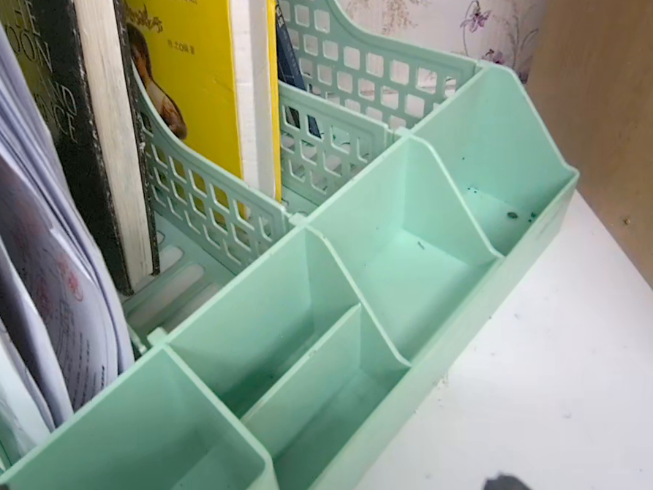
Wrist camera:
Checking: how far is the yellow book at pixel x=185, y=42 from my camera right now? In centimeters, please. Digits only.
27.5
Judging from the image, how far is the worn dark book at pixel x=40, y=42 from the yellow book at pixel x=185, y=42? In centimeters, please. Digits only.
7.9
how far is the spot at x=401, y=432 from the spot at x=403, y=405 in real life
In centimeters, please. Digits only.
2.3
What's the distance to the worn dark book at pixel x=40, y=42 from the camera position? In centimeters, please. Digits only.
23.5
How much larger is the depth of the spot at x=419, y=233 than that of the spot at x=175, y=405? In centimeters, please. Digits only.
9.7
Tell me the distance from the viewpoint to the spot at x=403, y=405. In centimeters, please. Digits only.
24.0
Find the depth of the spot at x=467, y=262. In centimeters, please. Digits only.
28.6
